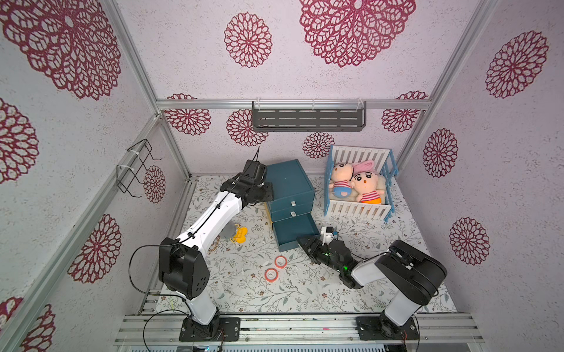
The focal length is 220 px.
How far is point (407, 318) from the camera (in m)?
0.590
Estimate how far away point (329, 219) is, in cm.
105.5
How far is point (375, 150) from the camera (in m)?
1.068
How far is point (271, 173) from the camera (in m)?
0.932
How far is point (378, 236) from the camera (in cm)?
99.6
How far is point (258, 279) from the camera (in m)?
0.871
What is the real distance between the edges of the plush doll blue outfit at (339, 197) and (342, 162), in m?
0.173
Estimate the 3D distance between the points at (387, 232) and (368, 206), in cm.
15.6
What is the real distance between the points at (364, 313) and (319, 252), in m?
0.280
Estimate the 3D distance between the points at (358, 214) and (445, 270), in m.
0.562
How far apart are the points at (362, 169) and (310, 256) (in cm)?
54.6
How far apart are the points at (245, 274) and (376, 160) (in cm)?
82.7
